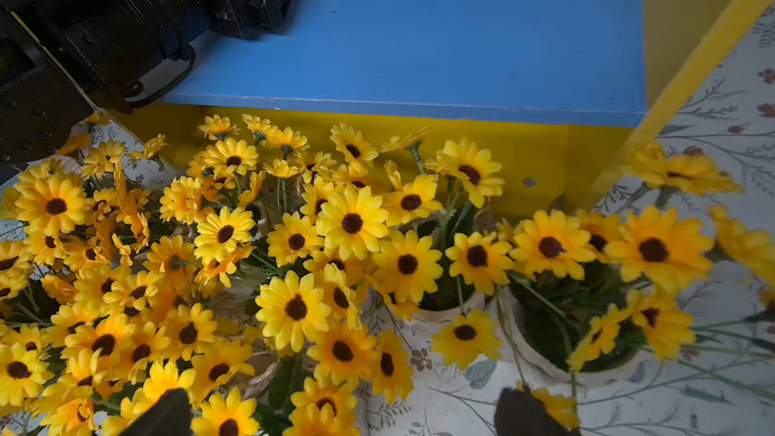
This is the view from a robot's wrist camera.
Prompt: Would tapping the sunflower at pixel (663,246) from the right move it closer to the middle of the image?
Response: yes

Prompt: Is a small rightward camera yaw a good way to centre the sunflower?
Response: yes

